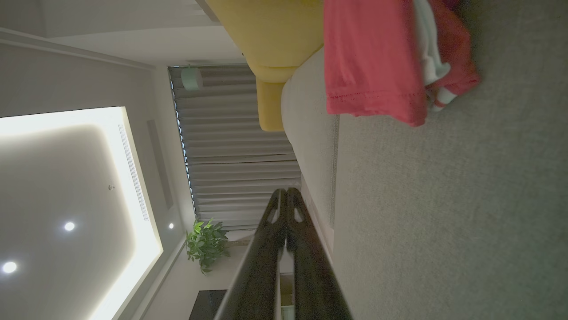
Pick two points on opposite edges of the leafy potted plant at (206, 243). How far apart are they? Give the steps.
True span ≈ 70.0 cm
Edge pixels: (204, 225), (210, 271)
Apparent span = √((210 − 204)² + (271 − 225)²) = 46 px
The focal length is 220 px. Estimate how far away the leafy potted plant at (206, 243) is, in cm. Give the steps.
Depth = focal length × true span ÷ apparent span = 220 × 70.0 ÷ 46 = 334.8 cm
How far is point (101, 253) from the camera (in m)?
2.216
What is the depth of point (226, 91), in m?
3.423
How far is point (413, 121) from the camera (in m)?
0.133
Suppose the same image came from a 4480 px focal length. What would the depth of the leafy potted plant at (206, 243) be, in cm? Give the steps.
Depth = focal length × true span ÷ apparent span = 4480 × 70.0 ÷ 46 = 6817.4 cm
